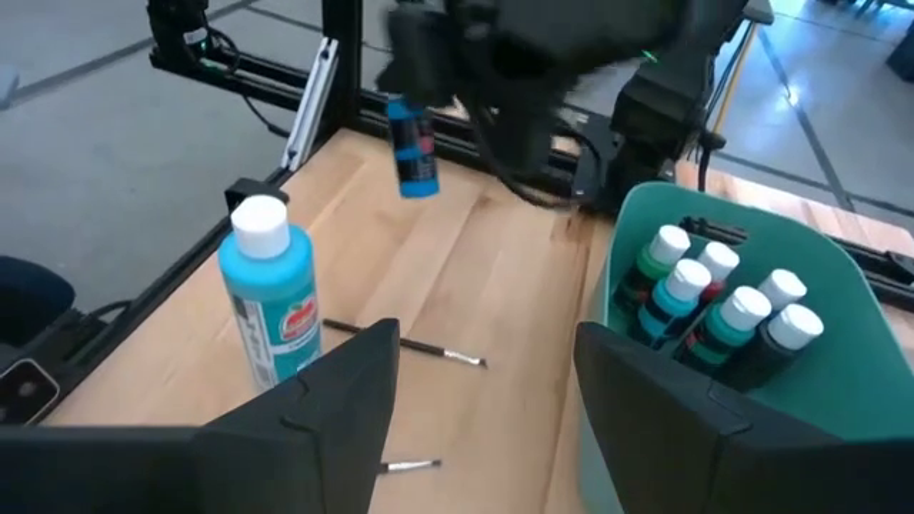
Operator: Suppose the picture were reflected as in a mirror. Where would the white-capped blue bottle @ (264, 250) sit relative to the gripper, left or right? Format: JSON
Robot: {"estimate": "right"}
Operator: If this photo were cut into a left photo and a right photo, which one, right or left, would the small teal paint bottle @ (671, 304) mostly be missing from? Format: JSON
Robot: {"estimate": "left"}
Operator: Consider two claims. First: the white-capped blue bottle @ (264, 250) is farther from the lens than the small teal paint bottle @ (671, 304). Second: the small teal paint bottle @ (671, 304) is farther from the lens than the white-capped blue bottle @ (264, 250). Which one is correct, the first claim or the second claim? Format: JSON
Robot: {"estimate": "the second claim"}
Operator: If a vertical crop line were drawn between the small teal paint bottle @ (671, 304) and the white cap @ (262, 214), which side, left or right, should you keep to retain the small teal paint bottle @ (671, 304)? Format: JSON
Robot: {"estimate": "right"}
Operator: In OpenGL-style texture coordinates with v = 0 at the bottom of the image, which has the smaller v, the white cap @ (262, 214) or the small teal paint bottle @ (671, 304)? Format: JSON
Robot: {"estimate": "the small teal paint bottle"}
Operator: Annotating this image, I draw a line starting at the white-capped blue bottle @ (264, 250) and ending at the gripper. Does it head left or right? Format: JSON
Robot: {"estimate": "right"}
